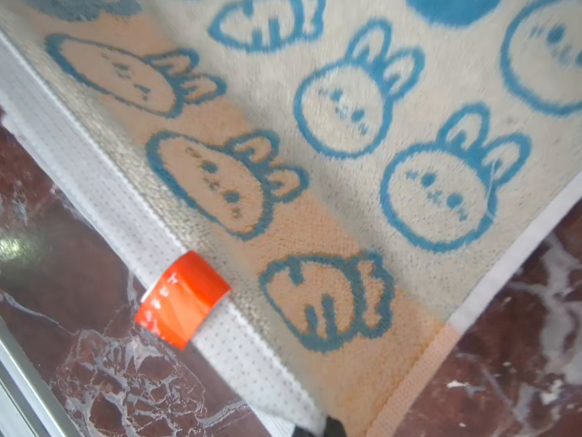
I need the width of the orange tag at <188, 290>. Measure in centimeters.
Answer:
1.6 cm
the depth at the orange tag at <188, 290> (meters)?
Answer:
0.094 m
